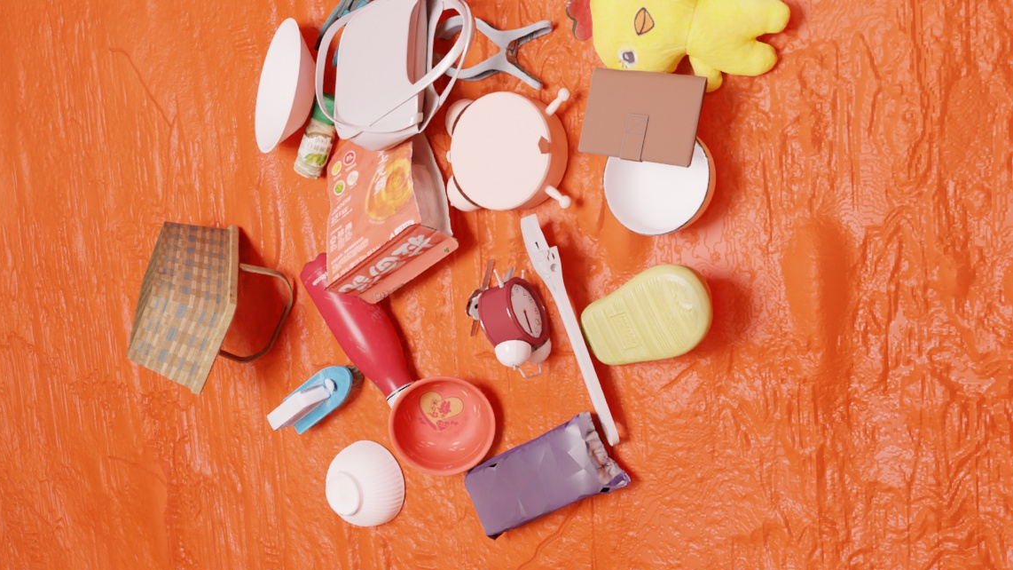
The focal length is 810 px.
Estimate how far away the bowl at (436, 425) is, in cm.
100.5
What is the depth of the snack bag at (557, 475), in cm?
95.6
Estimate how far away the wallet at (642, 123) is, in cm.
80.1
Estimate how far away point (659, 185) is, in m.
0.80
